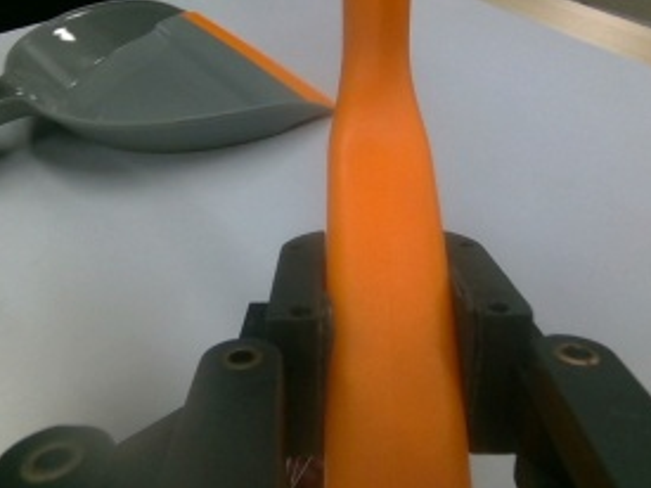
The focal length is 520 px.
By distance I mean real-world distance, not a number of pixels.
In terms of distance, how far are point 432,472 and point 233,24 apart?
15.14 inches

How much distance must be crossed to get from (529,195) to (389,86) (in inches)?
7.09

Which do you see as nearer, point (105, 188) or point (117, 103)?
point (105, 188)

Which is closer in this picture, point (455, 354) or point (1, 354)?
point (455, 354)

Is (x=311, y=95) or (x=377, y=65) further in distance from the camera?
(x=311, y=95)

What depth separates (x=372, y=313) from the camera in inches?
2.98

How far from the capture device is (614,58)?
33.4cm

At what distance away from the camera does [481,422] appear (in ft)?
0.244

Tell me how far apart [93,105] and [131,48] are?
0.238 ft

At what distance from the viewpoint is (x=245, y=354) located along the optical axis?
0.232ft

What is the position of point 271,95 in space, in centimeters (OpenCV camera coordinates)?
(-3.3, -8.9, 30.9)

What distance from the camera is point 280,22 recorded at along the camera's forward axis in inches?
15.23

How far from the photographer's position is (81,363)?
0.637 feet

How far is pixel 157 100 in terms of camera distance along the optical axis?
1.033ft

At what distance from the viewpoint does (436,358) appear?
0.074 metres

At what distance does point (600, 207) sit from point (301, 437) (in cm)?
21.7

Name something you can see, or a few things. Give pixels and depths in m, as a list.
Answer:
- small hand brush (379, 268): 0.078 m

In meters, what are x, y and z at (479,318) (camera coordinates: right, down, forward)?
(0.021, 0.010, 0.071)
